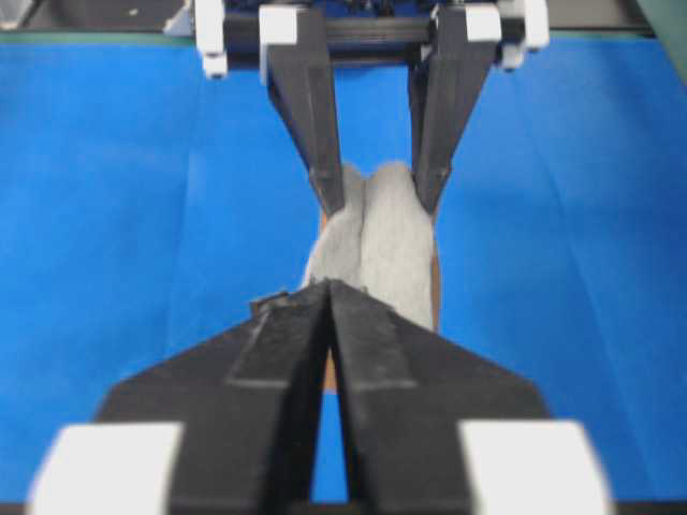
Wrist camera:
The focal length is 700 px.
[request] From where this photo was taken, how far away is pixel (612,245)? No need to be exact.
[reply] Approximately 50cm
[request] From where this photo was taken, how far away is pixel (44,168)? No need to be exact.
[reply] Approximately 56cm
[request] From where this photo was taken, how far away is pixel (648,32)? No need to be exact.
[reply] Approximately 71cm
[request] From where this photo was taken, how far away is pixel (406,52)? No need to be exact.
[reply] Approximately 32cm
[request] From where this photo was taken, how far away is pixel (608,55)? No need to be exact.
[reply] Approximately 68cm
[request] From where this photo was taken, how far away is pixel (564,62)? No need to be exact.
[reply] Approximately 67cm
